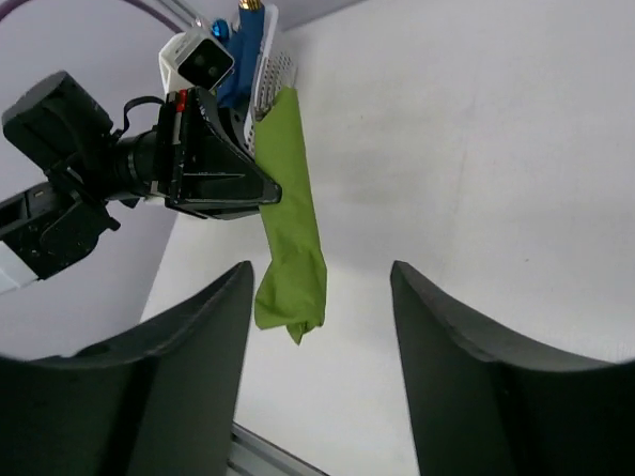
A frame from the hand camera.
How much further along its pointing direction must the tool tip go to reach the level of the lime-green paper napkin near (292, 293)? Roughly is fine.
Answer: 59 mm.
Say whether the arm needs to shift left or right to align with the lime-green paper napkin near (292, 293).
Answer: Left.
